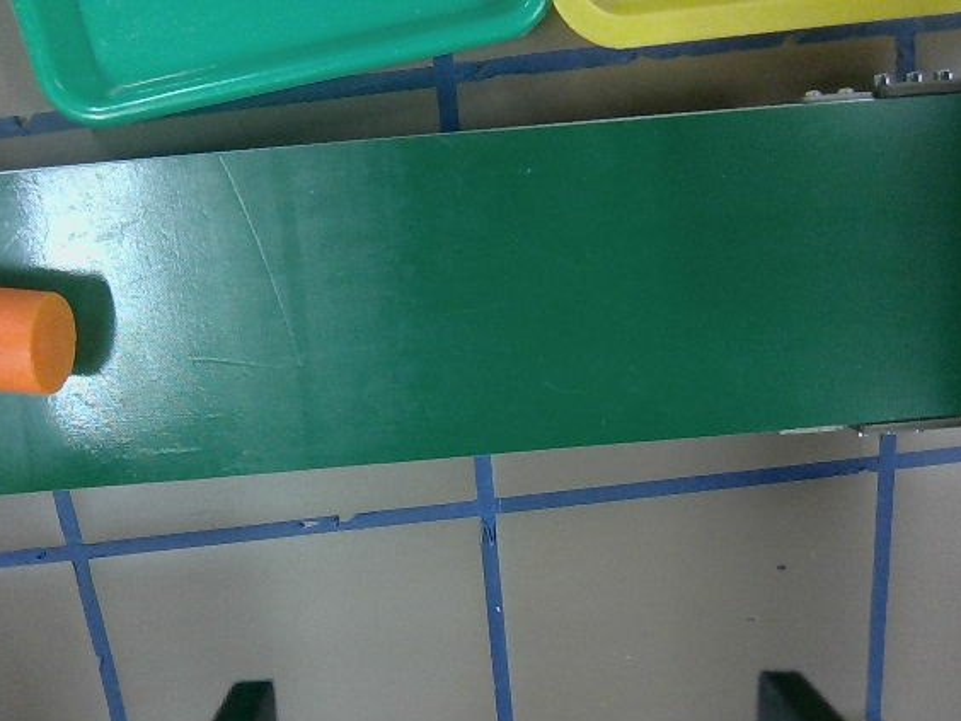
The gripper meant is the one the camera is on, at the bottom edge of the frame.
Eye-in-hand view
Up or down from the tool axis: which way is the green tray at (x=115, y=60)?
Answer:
up
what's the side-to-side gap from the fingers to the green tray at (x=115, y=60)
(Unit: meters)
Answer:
left 0.182
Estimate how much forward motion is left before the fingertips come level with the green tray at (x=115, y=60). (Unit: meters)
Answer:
0.258
